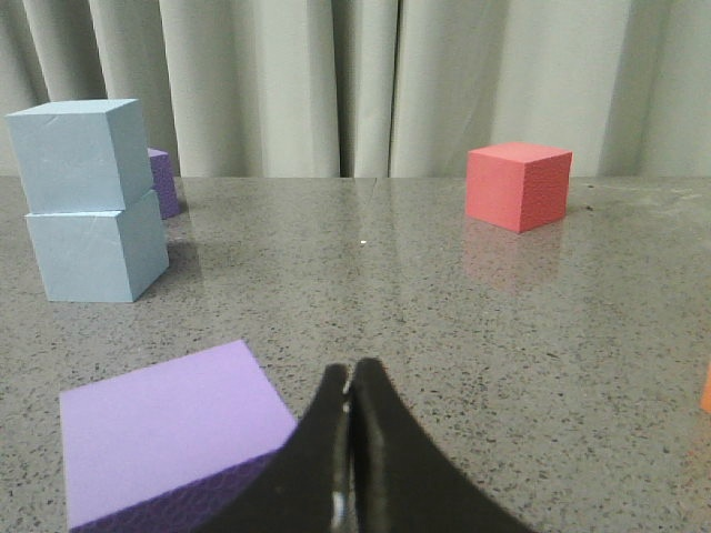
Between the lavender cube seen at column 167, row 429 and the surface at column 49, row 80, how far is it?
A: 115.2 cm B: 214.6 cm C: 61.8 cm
C
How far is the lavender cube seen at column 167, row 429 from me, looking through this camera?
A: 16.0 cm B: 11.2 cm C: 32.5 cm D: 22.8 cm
A
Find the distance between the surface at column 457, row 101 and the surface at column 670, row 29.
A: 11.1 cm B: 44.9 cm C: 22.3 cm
C
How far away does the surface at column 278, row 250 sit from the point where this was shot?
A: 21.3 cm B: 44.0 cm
B
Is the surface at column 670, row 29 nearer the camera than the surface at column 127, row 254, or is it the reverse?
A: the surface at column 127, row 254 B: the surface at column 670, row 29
A
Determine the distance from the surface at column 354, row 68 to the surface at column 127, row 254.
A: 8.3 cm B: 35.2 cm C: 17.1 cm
B
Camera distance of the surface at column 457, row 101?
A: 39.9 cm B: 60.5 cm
B
